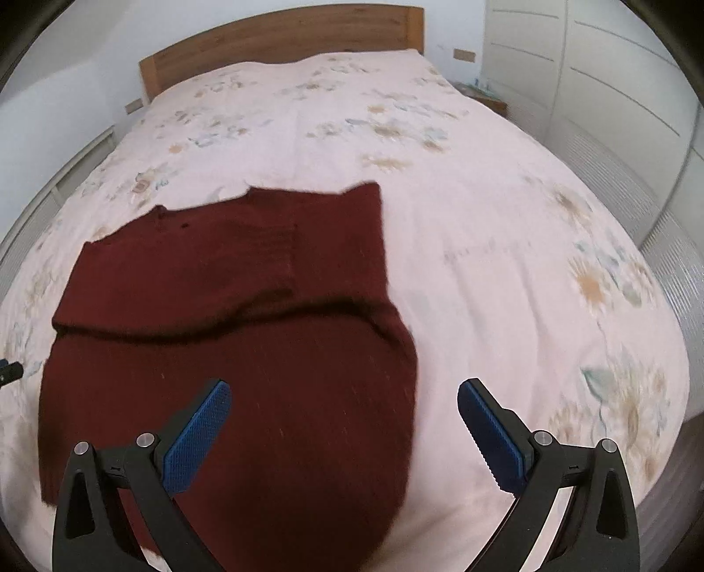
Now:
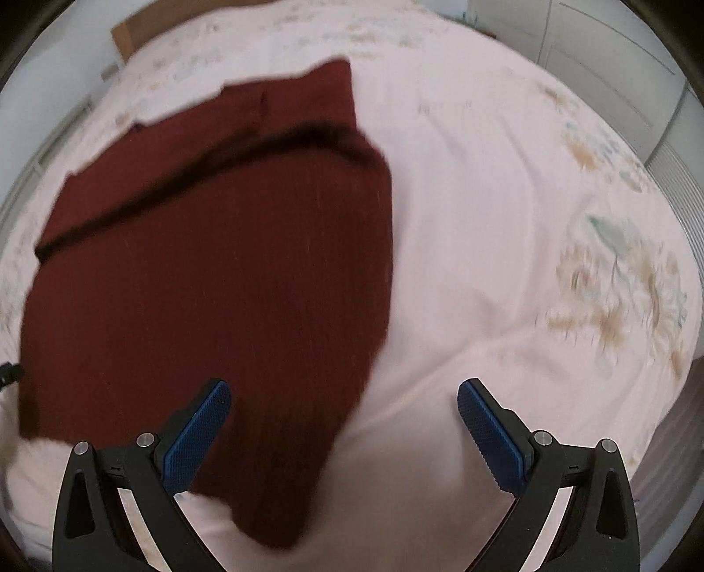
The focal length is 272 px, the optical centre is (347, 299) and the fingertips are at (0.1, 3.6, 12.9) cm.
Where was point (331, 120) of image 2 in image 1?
[366, 296]
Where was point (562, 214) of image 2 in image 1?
[560, 374]
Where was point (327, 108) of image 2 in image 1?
[361, 276]
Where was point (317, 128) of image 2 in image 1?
[352, 302]
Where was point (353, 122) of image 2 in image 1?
[385, 290]
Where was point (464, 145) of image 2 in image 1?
[484, 309]
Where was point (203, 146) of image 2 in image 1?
[236, 294]
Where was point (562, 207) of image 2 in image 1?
[562, 366]
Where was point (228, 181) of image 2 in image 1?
[261, 336]
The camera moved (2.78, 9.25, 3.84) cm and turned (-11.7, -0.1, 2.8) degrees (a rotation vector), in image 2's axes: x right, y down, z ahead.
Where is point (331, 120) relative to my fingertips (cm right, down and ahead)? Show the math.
Same point in image 1: (366, 296)
Lens distortion: too large to triangulate
Depth ~ 18.8 cm
Right of the camera ~ -1.4 cm
Down from the camera ~ -14.8 cm
Offset = (right, down, depth) - fingertips = (-1.4, -14.8, 18.8) - (0.1, 3.6, 12.9) = (-1.5, -18.4, 5.9) cm
Between the fingers? no
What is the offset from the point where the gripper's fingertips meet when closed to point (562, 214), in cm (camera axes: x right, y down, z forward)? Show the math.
Same point in image 1: (560, 374)
Lens distortion: too large to triangulate
Depth ~ 16.4 cm
Right of the camera ~ 17.8 cm
Down from the camera ~ -7.0 cm
Offset = (right, down, depth) - fingertips = (17.8, -7.0, 16.4) - (0.1, 3.6, 12.9) = (17.7, -10.6, 3.5) cm
Between the fingers? no
